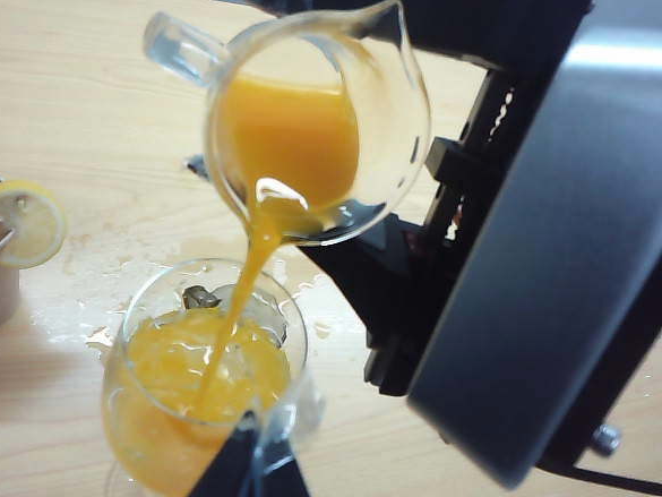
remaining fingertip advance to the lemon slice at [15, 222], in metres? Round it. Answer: Approximately 0.20 m.
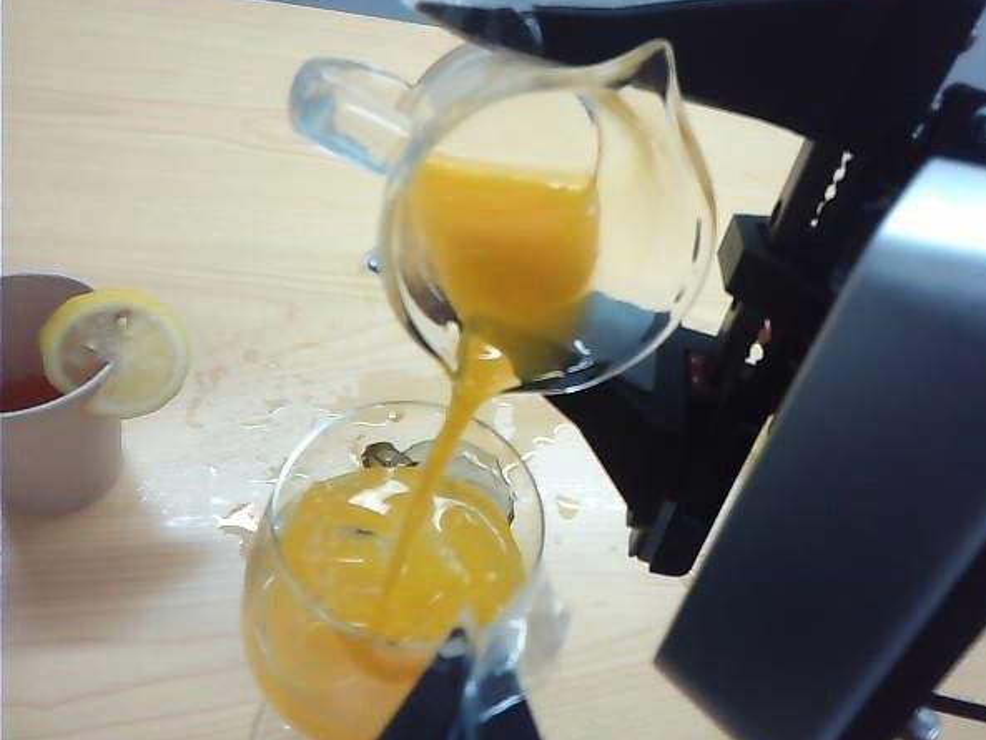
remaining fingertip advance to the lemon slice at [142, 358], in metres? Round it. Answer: Approximately 0.20 m.
